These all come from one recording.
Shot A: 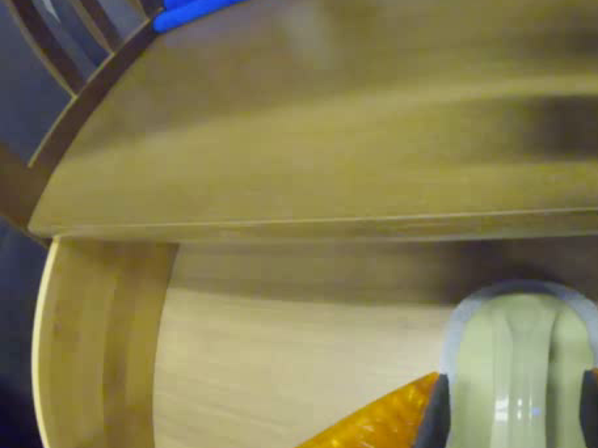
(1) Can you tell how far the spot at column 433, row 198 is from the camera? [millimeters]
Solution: About 92 mm.
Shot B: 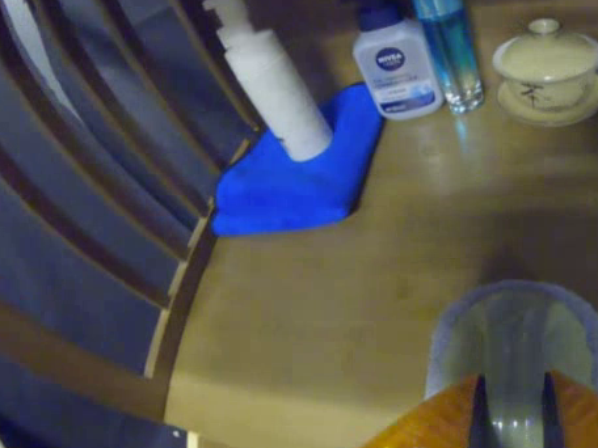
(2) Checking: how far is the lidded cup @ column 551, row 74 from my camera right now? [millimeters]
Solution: About 225 mm.
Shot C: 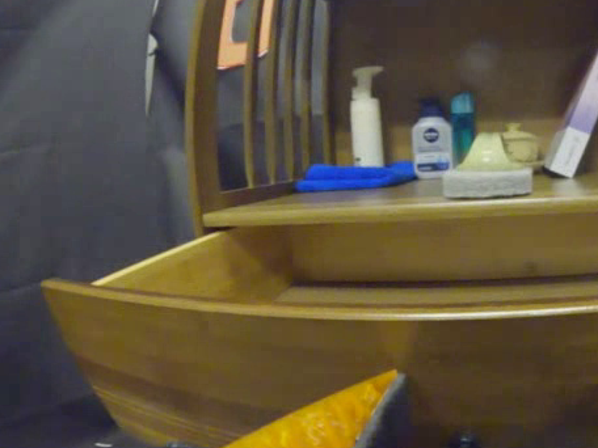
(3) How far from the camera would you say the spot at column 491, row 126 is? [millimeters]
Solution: About 586 mm.
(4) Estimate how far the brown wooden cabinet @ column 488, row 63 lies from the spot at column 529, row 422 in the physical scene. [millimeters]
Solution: About 616 mm.
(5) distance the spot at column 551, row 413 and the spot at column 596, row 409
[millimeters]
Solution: About 17 mm.
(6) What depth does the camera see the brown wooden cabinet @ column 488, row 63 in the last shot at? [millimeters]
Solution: About 567 mm.
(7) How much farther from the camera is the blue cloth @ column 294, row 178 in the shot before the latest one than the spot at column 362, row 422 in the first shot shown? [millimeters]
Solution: 233 mm.
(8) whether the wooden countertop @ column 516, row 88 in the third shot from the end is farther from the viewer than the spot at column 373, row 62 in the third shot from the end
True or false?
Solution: False.
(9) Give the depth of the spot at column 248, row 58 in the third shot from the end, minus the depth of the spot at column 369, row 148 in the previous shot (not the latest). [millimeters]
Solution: -152 mm.
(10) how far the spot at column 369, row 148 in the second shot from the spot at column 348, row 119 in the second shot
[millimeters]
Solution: About 41 mm.
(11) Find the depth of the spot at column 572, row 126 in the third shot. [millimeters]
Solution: About 404 mm.
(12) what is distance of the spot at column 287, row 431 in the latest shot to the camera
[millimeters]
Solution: About 113 mm.
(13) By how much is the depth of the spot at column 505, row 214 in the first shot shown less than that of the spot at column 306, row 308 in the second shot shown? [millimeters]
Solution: 196 mm.
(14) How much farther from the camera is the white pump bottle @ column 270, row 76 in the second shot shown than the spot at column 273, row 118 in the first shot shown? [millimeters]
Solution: 167 mm.
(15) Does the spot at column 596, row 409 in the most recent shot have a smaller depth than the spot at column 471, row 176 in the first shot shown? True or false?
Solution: False.
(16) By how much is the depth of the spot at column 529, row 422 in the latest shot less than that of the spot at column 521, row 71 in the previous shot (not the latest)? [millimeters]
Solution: 115 mm.
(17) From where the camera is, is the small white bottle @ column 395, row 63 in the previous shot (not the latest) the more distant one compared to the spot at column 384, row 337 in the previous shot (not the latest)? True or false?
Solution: True.
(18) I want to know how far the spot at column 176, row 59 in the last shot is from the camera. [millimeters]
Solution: About 1083 mm.
